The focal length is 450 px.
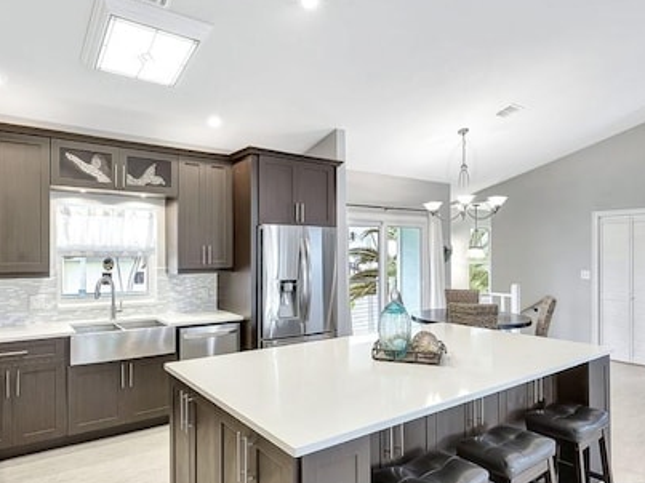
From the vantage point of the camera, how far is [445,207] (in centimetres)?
696

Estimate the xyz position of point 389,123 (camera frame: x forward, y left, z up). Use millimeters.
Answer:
(4750, -689, 1211)

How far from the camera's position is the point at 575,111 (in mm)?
5240

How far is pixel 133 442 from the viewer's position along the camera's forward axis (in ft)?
11.1

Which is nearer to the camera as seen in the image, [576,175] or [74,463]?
[74,463]

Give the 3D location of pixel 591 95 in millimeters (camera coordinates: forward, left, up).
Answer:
(4913, -2816, 1527)

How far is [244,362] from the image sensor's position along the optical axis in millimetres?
2232

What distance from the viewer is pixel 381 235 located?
20.4ft

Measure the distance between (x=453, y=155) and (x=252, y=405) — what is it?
16.9 feet

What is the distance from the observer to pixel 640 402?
4428mm

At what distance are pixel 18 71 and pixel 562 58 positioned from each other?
4.30 meters

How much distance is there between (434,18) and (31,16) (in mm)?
2562

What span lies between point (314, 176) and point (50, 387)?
289cm

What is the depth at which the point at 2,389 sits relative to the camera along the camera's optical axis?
299 cm

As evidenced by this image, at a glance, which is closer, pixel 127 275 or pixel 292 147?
pixel 127 275

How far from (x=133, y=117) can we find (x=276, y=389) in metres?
2.95

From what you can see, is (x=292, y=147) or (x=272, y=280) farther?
(x=292, y=147)

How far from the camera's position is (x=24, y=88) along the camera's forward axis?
3.19 metres

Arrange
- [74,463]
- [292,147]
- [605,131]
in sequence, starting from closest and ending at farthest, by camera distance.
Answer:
[74,463], [292,147], [605,131]

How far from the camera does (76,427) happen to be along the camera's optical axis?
3260 millimetres

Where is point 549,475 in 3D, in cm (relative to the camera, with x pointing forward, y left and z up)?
(203, -102, -106)

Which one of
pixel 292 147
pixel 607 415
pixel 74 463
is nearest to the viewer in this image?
pixel 607 415

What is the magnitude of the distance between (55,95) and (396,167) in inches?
159
